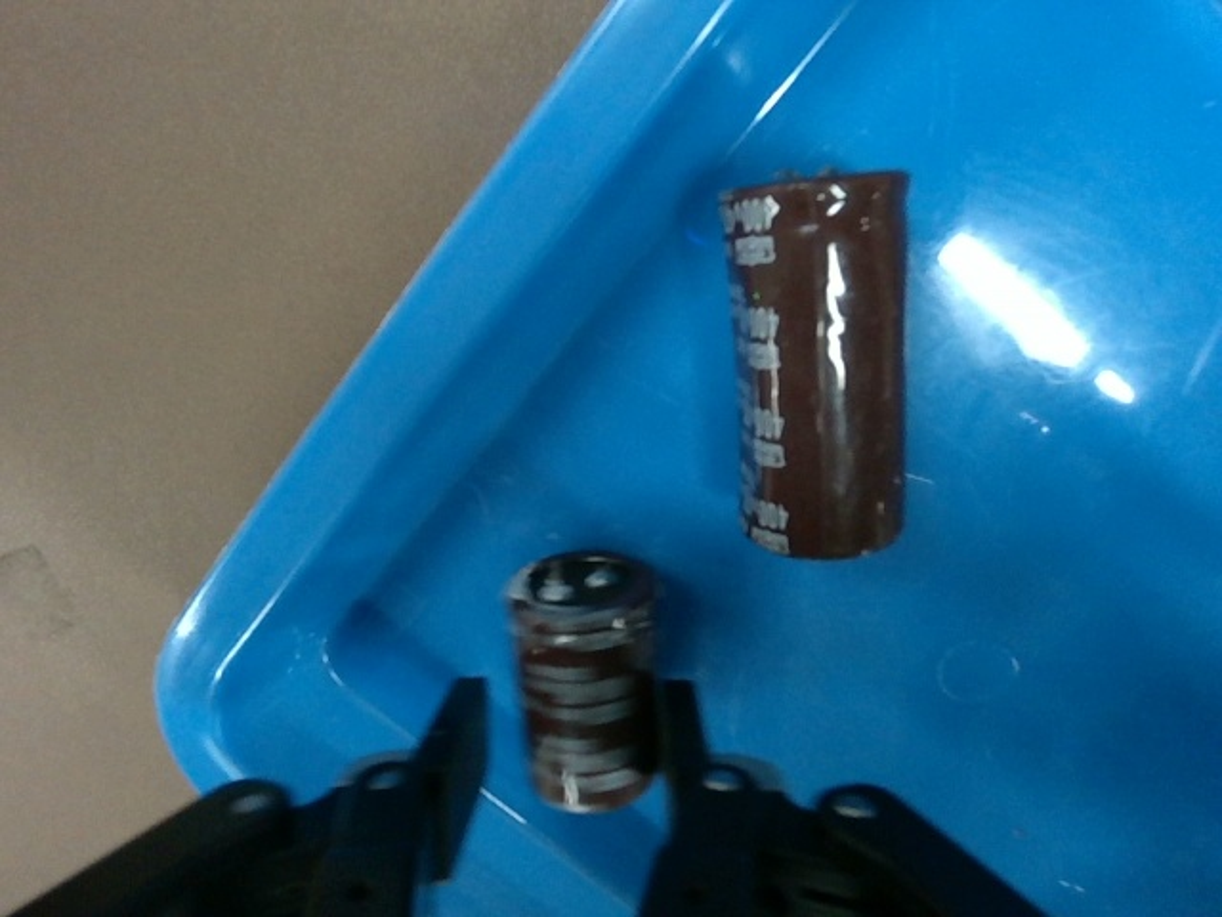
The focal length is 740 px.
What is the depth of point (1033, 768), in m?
0.17
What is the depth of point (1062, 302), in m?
0.13
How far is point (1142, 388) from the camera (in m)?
0.14
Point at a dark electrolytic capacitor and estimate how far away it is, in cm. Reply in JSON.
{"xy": [583, 703], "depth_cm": 13.2}
